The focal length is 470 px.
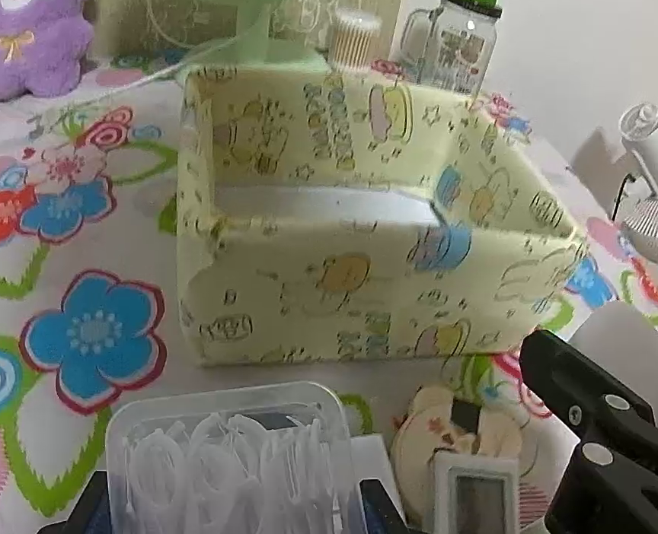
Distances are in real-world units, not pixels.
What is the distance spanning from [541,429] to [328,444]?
19.5 centimetres

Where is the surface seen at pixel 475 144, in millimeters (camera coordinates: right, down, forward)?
(103, -86, 307)

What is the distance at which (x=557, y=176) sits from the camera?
0.485m

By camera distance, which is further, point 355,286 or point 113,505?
point 355,286

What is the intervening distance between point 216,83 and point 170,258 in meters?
0.115

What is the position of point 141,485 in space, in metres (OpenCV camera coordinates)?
(-0.047, 0.055, 0.103)

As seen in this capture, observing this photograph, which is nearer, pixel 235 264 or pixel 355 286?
pixel 235 264

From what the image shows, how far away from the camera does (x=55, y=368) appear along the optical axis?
8.37 inches

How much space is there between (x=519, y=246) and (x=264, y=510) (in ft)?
0.517

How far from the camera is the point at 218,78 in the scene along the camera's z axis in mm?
266

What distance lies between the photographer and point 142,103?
42.0 centimetres

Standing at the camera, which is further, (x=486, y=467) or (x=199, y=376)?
(x=199, y=376)

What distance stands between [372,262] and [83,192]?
243mm

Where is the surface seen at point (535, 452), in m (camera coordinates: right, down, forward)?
(0.124, 0.099, 0.239)

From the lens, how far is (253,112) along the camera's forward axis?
28.7cm

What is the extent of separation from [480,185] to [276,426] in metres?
0.235

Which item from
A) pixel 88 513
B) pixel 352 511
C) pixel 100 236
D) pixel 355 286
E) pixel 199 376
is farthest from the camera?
pixel 100 236

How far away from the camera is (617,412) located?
92 millimetres

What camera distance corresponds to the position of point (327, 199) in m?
0.332

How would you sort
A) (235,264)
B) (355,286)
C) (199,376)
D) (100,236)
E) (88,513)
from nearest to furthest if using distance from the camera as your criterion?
1. (88,513)
2. (235,264)
3. (355,286)
4. (199,376)
5. (100,236)

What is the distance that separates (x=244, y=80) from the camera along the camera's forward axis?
0.271 metres

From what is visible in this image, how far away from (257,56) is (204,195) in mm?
346

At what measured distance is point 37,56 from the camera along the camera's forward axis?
385 millimetres
